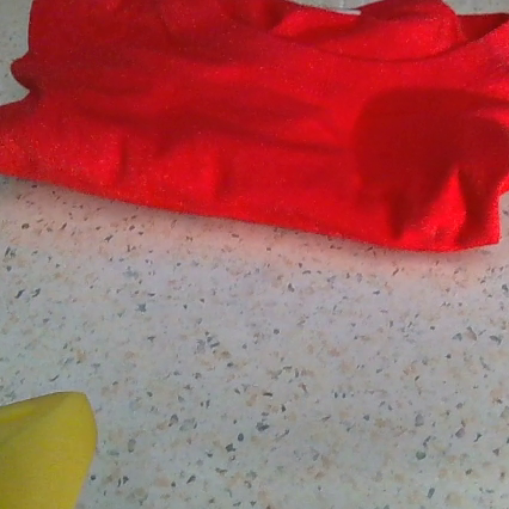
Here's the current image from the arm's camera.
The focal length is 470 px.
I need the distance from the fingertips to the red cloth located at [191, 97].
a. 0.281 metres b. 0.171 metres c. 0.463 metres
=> b
